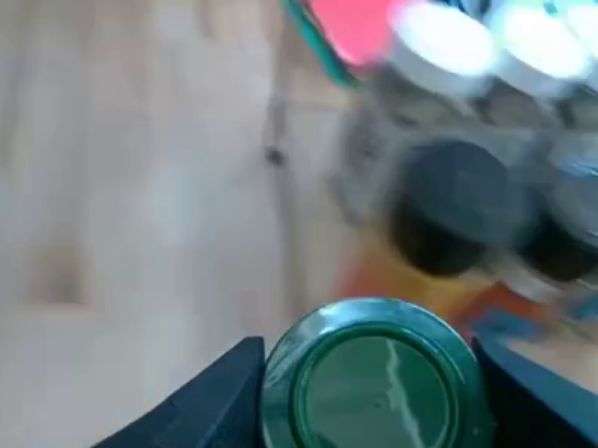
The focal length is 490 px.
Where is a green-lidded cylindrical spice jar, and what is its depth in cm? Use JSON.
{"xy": [374, 416], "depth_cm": 8.7}
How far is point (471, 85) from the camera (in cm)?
20.0
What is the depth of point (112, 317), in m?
0.27
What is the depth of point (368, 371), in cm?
8.9
